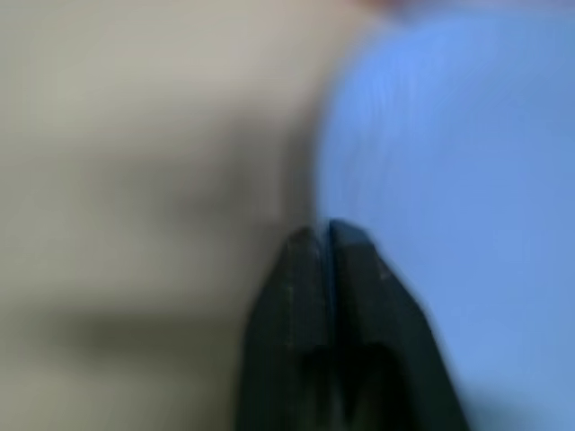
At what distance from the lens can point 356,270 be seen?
71 millimetres

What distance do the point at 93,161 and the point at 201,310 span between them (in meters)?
0.06

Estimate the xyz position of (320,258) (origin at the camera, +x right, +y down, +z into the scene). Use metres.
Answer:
(0.008, 0.010, 0.080)

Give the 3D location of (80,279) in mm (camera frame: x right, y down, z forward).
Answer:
(-58, 18, 98)

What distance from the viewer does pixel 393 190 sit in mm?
116

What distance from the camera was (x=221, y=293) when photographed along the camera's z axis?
103 mm

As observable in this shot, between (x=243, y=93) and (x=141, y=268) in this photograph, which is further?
(x=243, y=93)

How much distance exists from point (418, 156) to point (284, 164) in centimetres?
4.7

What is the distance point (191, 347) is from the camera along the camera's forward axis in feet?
0.31

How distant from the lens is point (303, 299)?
6.6cm

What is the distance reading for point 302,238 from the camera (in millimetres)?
85

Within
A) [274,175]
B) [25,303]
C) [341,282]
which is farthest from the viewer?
[274,175]

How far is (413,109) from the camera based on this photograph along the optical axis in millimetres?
128

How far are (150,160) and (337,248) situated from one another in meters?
0.07

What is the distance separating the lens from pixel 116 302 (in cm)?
9.7

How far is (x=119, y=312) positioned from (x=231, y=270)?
33mm

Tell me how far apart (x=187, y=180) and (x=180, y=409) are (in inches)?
2.66

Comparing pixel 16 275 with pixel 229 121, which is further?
pixel 229 121

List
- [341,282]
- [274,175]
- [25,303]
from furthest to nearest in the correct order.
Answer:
[274,175] → [25,303] → [341,282]

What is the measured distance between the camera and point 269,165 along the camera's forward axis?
4.87 inches

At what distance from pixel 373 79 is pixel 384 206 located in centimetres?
4.6

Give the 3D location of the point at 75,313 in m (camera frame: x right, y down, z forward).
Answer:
(-0.057, 0.027, 0.095)
